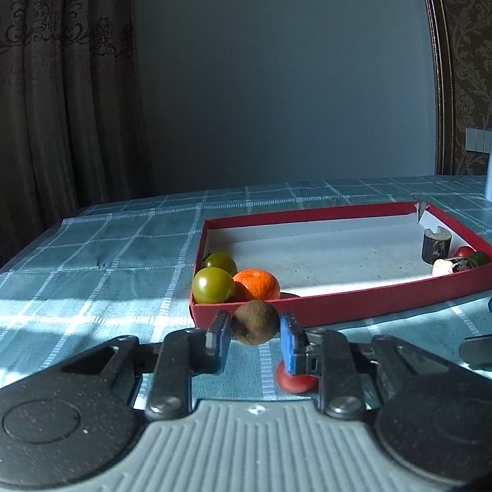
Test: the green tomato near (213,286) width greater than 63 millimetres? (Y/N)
N
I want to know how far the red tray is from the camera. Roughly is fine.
Approx. 329 millimetres
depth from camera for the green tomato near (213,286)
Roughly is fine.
Approx. 226 millimetres
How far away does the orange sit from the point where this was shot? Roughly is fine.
Approx. 244 millimetres
